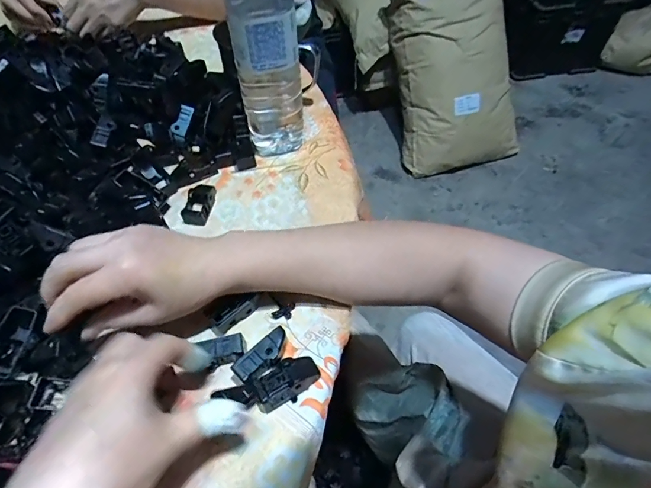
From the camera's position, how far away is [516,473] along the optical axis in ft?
0.98

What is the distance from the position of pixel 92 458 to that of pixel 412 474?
446 mm

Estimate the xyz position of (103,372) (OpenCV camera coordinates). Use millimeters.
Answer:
(-119, 69, 214)

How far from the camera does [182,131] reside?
449 millimetres

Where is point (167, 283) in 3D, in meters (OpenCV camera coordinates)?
(-0.110, 0.028, 0.277)

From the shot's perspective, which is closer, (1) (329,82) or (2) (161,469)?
(2) (161,469)

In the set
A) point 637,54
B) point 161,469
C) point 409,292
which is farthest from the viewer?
point 637,54

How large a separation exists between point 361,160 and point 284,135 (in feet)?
4.11

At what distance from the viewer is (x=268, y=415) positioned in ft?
0.97

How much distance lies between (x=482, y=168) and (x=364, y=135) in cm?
49.7

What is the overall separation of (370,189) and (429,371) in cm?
102.4

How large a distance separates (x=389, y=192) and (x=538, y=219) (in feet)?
1.76

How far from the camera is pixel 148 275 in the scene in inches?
10.58

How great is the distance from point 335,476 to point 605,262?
4.048 feet

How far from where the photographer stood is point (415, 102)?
4.774 ft

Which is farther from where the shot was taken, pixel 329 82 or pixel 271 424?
pixel 329 82

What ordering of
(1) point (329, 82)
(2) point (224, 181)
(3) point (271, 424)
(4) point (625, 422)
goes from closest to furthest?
(4) point (625, 422) → (3) point (271, 424) → (2) point (224, 181) → (1) point (329, 82)

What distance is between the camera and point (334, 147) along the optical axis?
0.47 m

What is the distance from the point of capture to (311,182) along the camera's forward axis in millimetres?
433

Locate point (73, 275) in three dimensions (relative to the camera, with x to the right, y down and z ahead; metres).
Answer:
(-0.171, 0.021, 0.270)

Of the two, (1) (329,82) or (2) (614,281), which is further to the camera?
(1) (329,82)

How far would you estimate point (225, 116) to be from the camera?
1.408ft

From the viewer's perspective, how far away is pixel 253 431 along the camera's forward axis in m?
0.29
